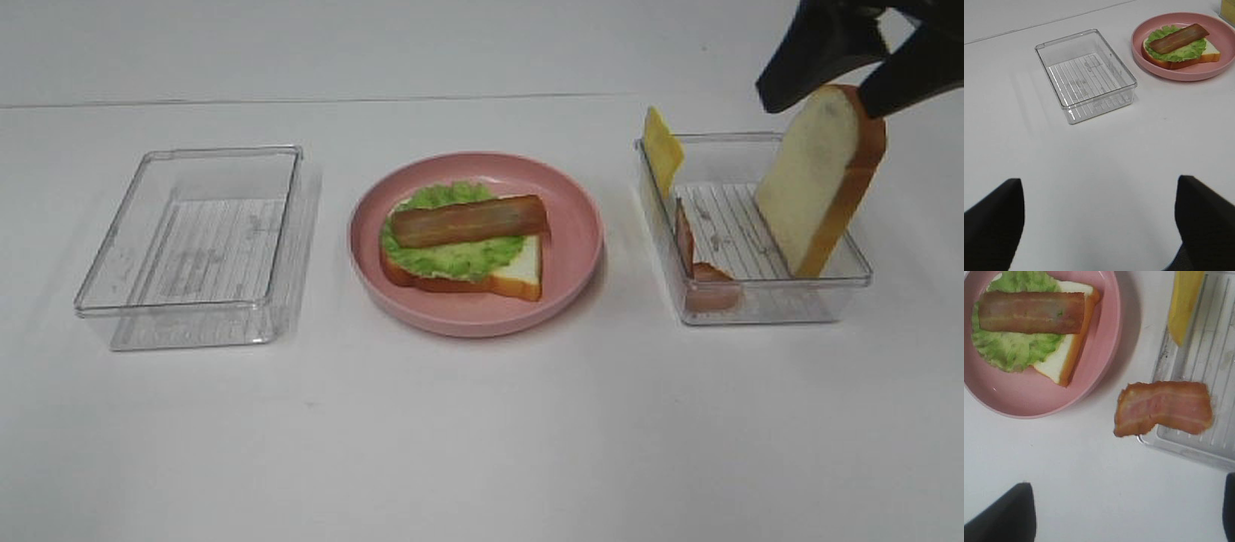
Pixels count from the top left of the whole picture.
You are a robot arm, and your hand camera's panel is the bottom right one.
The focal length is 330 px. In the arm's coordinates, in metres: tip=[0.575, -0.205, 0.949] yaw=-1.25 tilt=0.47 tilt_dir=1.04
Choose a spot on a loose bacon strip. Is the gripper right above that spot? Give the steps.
Loose bacon strip: at (1162, 407)
Where the gripper would land: (1186, 446)
Offset right in the image ≈ -0.020 m
Offset up in the image ≈ 0.037 m
Image right, in the arm's axes = (cos(yaw), sin(yaw)) = (cos(-1.25), sin(-1.25)) = (0.315, -0.949)
Image up, in the arm's axes = (-sin(yaw), cos(yaw)) = (0.949, 0.315)
Move = offset right × image right + offset up × image up = -0.020 × (0.315, -0.949) + 0.037 × (0.949, 0.315) = (0.029, 0.031) m
Target = tip + move = (0.575, -0.205) + (0.029, 0.031) = (0.604, -0.174) m
Length of the move = √(0.029² + 0.031²) = 0.042 m
Lined up (within 0.02 m)? 0.042 ≥ 0.02, so no
